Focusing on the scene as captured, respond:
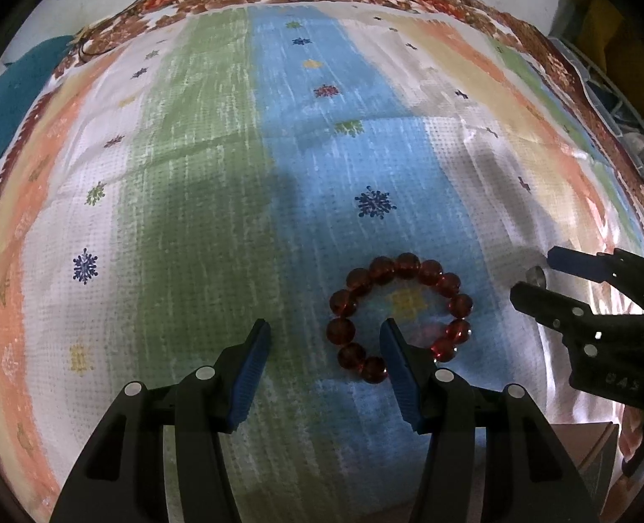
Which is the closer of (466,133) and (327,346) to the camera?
(327,346)

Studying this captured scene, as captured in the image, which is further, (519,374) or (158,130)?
(158,130)

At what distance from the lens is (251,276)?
0.123 metres

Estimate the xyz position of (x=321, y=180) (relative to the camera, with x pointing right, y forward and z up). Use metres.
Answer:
(0.000, 0.144, 0.047)

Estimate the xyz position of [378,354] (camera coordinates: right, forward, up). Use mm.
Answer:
(27, 115, -44)

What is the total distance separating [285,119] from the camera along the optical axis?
16.0 centimetres

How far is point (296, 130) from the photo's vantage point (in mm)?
156

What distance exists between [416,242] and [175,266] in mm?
130

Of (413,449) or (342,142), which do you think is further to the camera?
(342,142)

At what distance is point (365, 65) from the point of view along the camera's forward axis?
0.196 meters

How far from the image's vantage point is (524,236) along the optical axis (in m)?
0.142

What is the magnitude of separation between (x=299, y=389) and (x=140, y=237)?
0.120m

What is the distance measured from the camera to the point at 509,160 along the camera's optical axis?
0.544ft

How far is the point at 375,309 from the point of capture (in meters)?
0.123

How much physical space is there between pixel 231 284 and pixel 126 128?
0.178 metres

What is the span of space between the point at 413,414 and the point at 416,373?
0.57 inches

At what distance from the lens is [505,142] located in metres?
0.175

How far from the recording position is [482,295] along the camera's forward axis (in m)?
0.127

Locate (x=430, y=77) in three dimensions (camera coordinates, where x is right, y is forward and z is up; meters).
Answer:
(0.113, 0.201, 0.193)

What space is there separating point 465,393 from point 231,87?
24.9 cm

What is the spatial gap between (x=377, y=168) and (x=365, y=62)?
0.497ft
